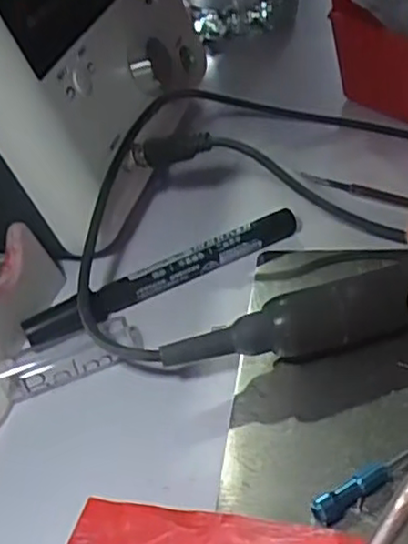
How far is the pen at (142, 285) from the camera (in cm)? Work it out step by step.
Edges: (24, 334), (297, 222)
Real size across the view ≈ 14.7 cm
Size in pixels = √((297 − 24)² + (334 − 222)²) = 295 px
Focal length ≈ 690 px
Depth = focal length × real size / size in pixels = 690 × 14.7 / 295 = 34.4 cm
